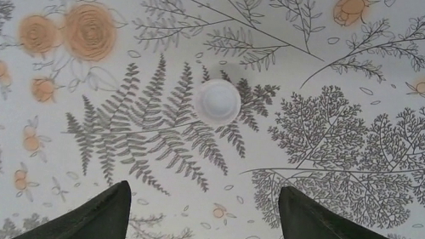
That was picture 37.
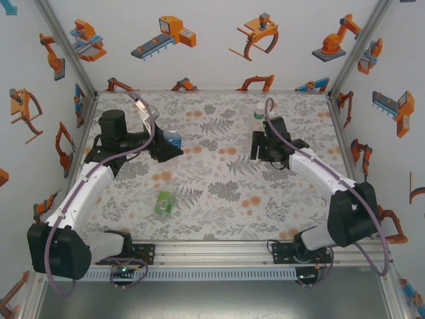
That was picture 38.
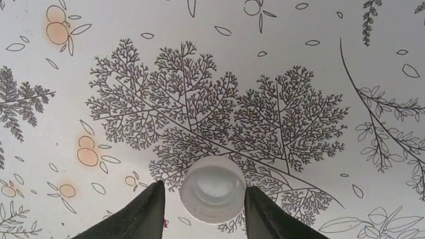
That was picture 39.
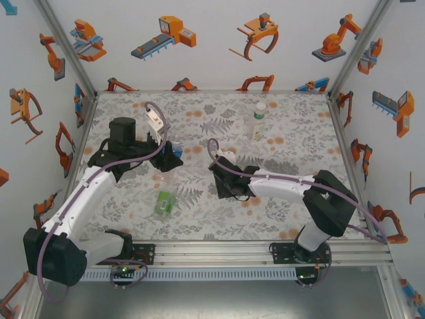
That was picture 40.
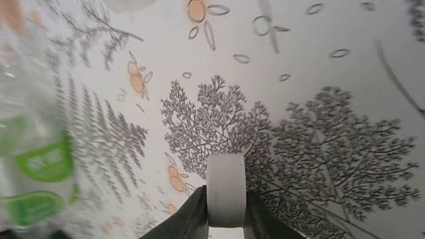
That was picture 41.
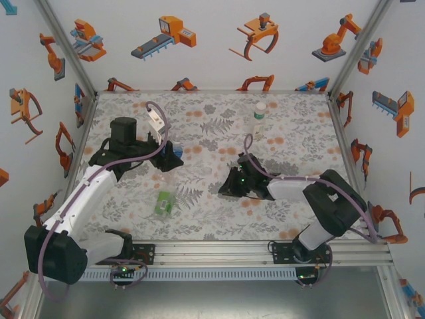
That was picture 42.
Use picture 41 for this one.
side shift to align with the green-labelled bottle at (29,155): 15 cm left
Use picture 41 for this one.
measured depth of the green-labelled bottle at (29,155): 25 cm
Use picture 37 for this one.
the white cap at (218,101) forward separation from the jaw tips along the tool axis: 9 cm
